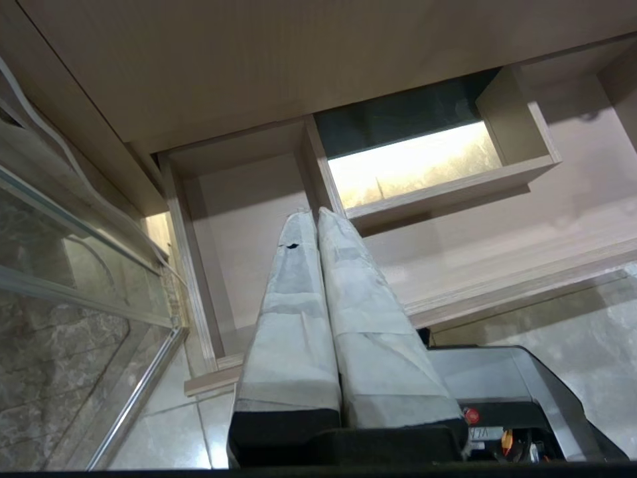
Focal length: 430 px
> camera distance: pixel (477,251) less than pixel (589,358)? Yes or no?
yes
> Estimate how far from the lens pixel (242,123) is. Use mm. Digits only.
670
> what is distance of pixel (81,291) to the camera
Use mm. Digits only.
523
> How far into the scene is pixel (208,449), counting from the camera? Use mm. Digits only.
943
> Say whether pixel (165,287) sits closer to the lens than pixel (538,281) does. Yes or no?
no
